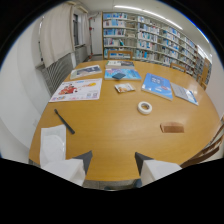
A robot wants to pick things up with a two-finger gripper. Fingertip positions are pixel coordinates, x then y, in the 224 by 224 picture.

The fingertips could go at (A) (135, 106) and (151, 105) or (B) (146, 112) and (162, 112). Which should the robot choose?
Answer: A

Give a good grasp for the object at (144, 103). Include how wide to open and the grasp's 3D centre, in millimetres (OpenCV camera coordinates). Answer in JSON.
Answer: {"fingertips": [[136, 105], [153, 111]], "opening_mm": 85, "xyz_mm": [146, -18, 374]}

